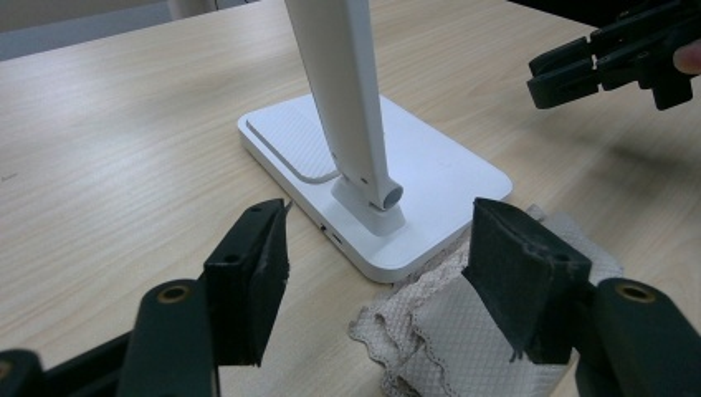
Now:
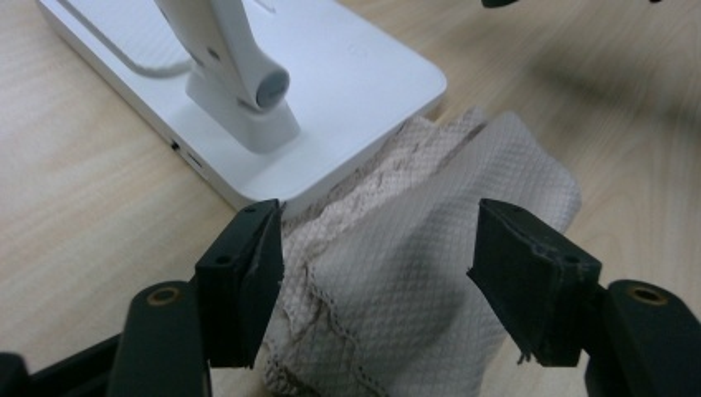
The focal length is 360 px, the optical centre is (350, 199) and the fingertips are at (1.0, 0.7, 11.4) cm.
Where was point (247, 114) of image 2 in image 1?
[373, 211]
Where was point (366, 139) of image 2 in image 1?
[451, 228]
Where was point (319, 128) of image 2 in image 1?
[419, 220]
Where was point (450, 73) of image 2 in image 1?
[515, 176]
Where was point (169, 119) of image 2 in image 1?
[322, 211]
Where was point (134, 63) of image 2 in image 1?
[300, 174]
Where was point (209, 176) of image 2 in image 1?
[346, 249]
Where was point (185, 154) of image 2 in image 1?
[330, 234]
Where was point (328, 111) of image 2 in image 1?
[424, 208]
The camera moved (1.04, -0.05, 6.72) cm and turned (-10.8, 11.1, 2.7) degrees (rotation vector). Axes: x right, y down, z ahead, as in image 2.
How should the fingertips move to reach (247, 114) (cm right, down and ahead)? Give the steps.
In image 1: (373, 211)
Lens distortion: small
With the camera's turn undone = (373, 211) rotated by (10.8, -11.1, -2.7) degrees = (302, 143)
Shift in x = 302 - 247 = 55 px
Pixels from centre = 302 - 350 = -48 px
Depth = (focal length · move right - pixels from centre · move ahead) / shift = (360 · 1.04 - (-48) · 6.72) / 55 = (374.4 - (-322.56)) / 55 = 696.96 / 55 = 12.7 cm
Right of the camera = (x - centre x) · depth / focal length = (247 - 350) · 12.7 / 360 = -3.6 cm
Down from the camera = (y - centre y) · depth / focal length = (114 - 199) · 12.7 / 360 = -3.0 cm
From the fingertips = (right, down, depth) - fingertips = (-3.6, -3.0, 12.7) - (1.0, 0.7, 11.4) = (-4.6, -3.7, 1.3) cm
Between the fingers? no
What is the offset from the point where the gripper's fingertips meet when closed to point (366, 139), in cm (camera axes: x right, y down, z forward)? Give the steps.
In image 1: (451, 228)
Lens distortion: small
With the camera's turn undone = (451, 228) rotated by (10.8, -11.1, -2.7) degrees = (378, 157)
Shift in y = 157 - 139 = 18 px
Pixels from centre = 157 - 199 = -42 px
Depth = (focal length · move down - pixels from centre · move ahead) / shift = (360 · (-0.05) - (-42) · 6.72) / 18 = (-18 - (-282.24)) / 18 = 264.24 / 18 = 14.7 cm
Right of the camera = (x - centre x) · depth / focal length = (366 - 350) · 14.7 / 360 = 0.7 cm
Down from the camera = (y - centre y) · depth / focal length = (139 - 199) · 14.7 / 360 = -2.5 cm
From the fingertips = (right, down, depth) - fingertips = (0.7, -2.5, 14.7) - (1.0, 0.7, 11.4) = (-0.3, -3.2, 3.3) cm
Between the fingers? no
